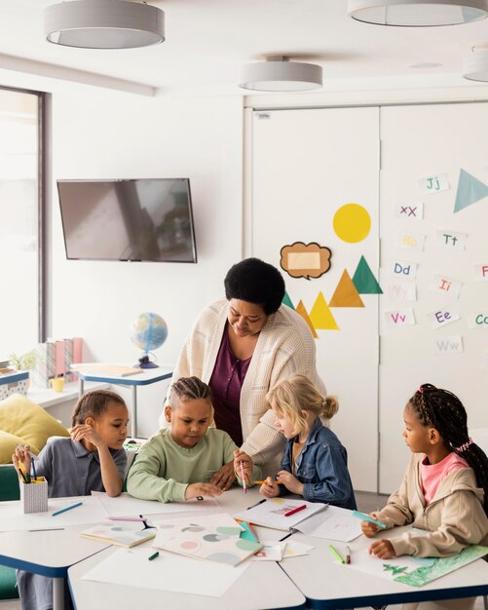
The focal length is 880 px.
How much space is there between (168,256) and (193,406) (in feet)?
8.92

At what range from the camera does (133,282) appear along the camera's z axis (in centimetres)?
568

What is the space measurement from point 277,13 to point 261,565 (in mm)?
2214

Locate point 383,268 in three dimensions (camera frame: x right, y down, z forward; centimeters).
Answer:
(82, -22, 518)

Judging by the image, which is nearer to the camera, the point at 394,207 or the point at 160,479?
the point at 160,479

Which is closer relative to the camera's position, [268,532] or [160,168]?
[268,532]

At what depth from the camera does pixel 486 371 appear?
5.03m

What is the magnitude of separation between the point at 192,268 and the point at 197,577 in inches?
137

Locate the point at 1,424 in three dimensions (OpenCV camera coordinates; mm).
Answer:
(-1065, 524, 3848)

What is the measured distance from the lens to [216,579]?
213cm

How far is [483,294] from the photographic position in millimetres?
5008

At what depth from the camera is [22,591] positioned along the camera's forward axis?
2631 mm

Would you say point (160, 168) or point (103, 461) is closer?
point (103, 461)

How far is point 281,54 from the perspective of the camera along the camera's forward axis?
4.36 m

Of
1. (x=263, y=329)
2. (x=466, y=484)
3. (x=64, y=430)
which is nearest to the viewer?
(x=466, y=484)

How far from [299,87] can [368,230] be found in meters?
1.04

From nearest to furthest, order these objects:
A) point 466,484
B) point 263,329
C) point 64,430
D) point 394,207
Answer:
point 466,484 < point 263,329 < point 64,430 < point 394,207

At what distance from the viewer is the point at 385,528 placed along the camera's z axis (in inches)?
98.7

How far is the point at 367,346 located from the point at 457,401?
267 centimetres

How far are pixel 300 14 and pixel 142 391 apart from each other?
9.60 ft

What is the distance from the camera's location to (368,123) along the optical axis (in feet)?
16.9

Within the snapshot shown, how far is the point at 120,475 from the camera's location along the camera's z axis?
9.48 ft

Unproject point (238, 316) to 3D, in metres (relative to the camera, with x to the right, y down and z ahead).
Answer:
(-0.02, 0.04, 3.04)
